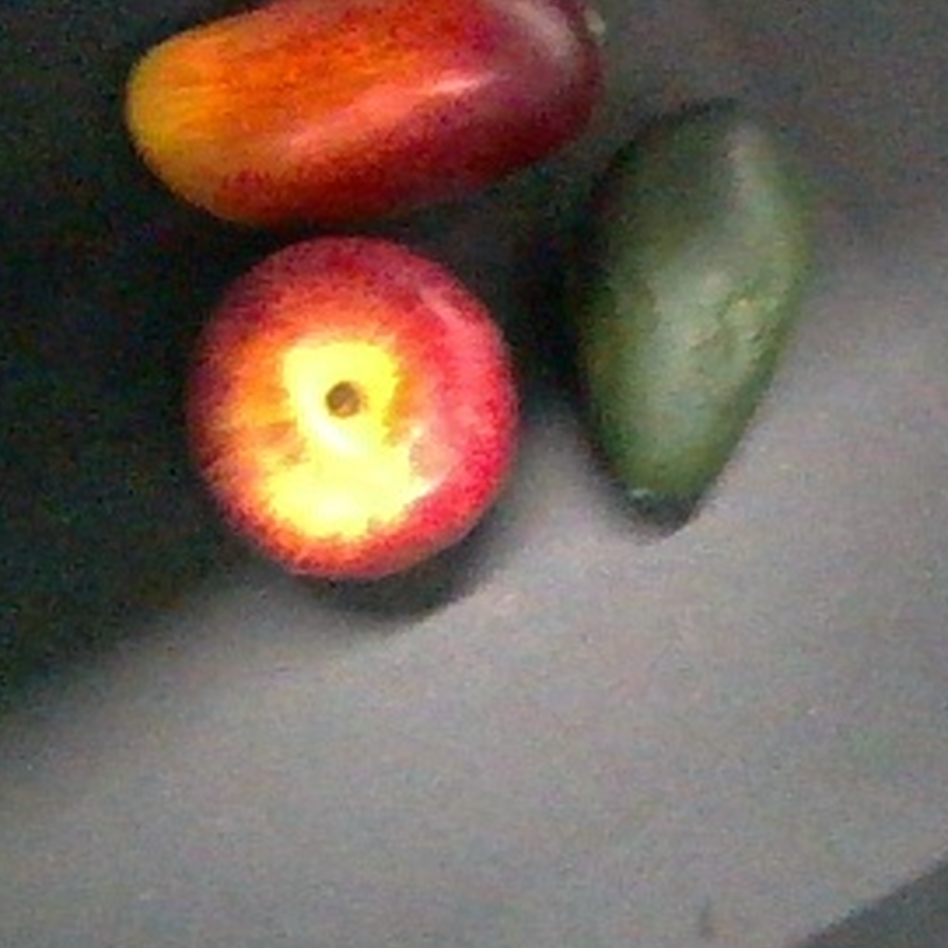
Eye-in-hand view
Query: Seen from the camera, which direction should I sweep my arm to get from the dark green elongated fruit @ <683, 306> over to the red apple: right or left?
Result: left
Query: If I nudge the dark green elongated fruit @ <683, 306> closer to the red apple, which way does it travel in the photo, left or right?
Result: left
